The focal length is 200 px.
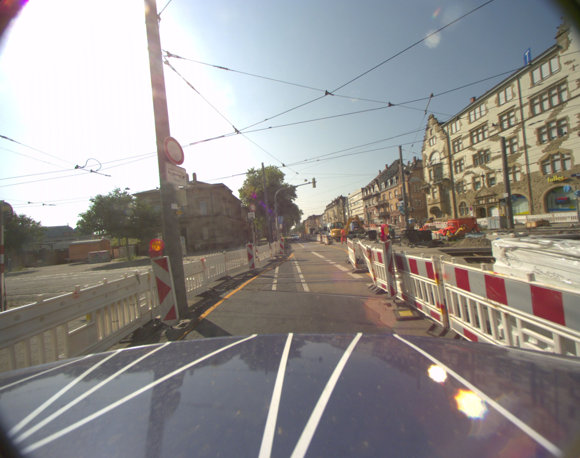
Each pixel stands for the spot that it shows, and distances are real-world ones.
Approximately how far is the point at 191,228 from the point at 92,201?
37.7 feet

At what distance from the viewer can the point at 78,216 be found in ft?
75.4

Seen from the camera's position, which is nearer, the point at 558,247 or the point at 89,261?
the point at 558,247

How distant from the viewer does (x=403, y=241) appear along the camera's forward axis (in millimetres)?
14674

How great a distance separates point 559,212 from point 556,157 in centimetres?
616

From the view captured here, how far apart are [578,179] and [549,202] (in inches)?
337

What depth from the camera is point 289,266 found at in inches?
404

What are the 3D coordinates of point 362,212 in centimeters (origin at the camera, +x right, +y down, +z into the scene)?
(2779, -722, 7894)

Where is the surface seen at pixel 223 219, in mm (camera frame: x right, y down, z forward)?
(-10795, -1951, 32703)

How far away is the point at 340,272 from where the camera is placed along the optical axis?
823 cm

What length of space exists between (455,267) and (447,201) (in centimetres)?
3843

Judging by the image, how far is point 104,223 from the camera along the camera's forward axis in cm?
2230

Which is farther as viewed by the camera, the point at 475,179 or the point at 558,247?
the point at 475,179

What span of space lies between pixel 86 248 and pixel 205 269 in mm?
32710

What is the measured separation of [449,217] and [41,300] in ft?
161

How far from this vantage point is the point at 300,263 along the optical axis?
11.6 metres

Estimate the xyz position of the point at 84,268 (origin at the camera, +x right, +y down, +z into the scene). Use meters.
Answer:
(-21.27, 3.84, 20.97)

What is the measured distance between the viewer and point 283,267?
1028 centimetres

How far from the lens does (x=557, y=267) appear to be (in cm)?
168

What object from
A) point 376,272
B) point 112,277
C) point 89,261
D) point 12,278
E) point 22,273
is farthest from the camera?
point 89,261

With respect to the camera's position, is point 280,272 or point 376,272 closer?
point 376,272

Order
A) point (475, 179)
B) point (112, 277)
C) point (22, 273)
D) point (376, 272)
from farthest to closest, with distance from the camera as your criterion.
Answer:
1. point (475, 179)
2. point (22, 273)
3. point (112, 277)
4. point (376, 272)

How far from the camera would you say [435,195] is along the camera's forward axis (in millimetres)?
39177
